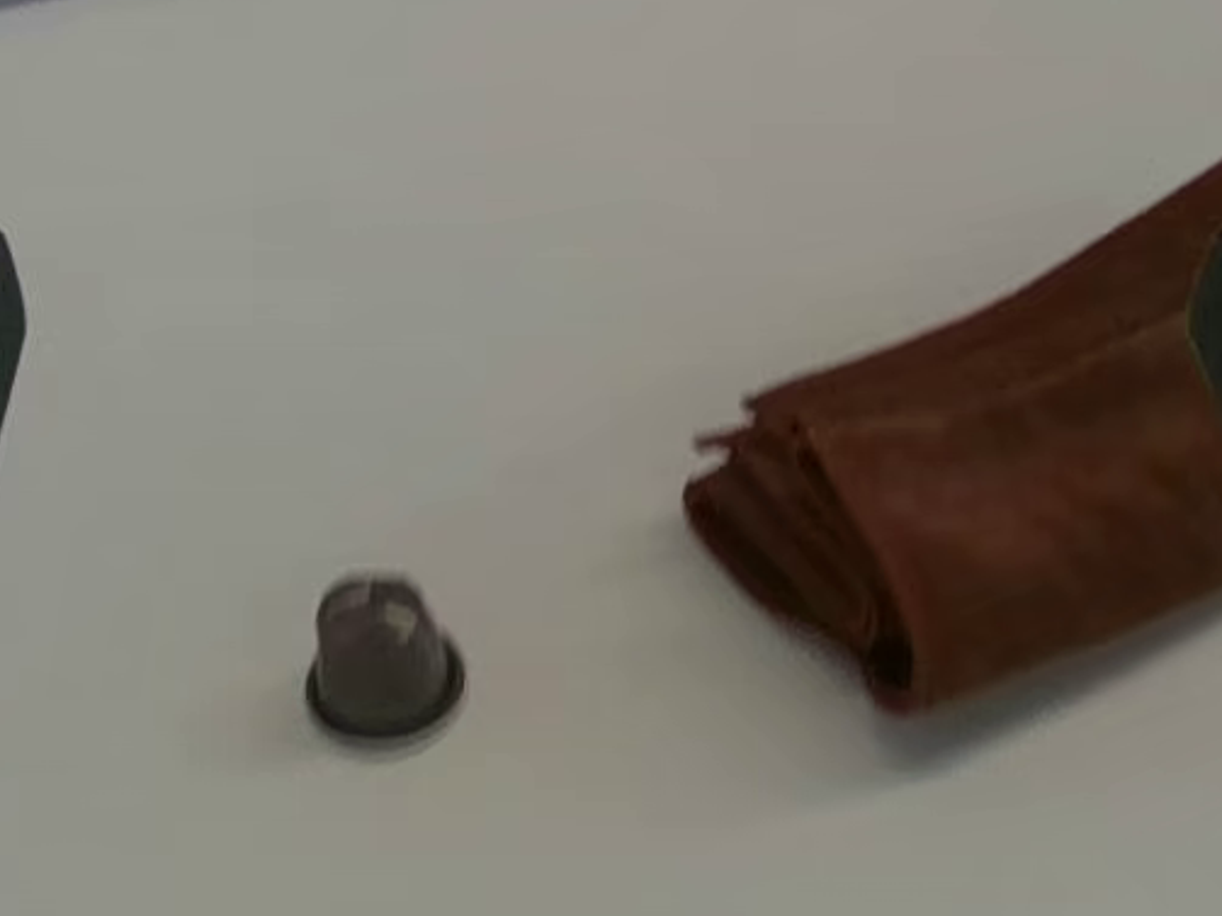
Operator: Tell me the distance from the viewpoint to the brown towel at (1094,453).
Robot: 13.3 inches.
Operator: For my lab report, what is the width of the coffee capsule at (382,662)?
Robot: 1.3 inches.
